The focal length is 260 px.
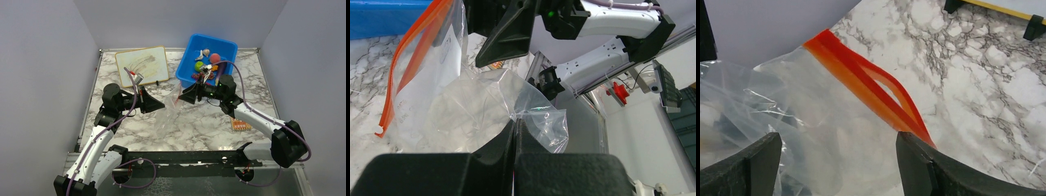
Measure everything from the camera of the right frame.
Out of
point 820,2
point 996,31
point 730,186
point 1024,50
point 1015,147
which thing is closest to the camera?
point 730,186

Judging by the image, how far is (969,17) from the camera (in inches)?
17.59

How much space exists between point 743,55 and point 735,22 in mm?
95

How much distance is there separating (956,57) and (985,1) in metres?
0.091

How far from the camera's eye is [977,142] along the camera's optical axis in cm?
34.2

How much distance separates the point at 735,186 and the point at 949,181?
2.73 inches

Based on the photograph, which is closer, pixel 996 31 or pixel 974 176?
pixel 974 176

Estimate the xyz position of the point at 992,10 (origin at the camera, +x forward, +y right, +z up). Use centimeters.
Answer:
(42.9, 18.7, 13.6)

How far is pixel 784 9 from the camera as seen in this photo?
650 millimetres

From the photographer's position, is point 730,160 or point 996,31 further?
point 996,31

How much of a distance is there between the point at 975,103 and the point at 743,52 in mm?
594

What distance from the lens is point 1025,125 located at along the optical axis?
322 millimetres

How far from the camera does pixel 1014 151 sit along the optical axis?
31.4 cm

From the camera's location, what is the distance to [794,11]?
0.663m

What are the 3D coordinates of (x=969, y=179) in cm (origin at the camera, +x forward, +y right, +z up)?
(8.0, 2.9, -2.4)

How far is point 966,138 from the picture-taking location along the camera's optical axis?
351 mm

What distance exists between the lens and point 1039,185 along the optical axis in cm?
28.6

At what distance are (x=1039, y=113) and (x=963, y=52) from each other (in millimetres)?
144

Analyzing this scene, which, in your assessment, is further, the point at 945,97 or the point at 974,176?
the point at 945,97

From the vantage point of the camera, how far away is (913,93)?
1.423 ft

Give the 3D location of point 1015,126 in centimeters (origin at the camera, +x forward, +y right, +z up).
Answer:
(32.7, 17.0, -3.4)

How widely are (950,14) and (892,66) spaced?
135mm

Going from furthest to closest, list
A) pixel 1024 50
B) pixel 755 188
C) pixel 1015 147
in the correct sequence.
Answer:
1. pixel 1024 50
2. pixel 1015 147
3. pixel 755 188
